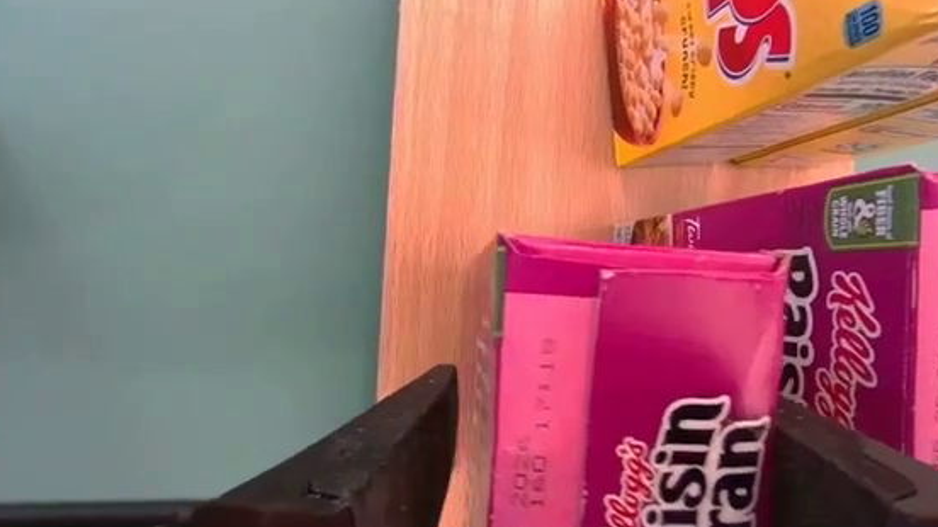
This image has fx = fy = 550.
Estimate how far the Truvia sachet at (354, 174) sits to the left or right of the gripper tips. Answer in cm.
I'd need a view that shows the Truvia sachet, and this one doesn't.
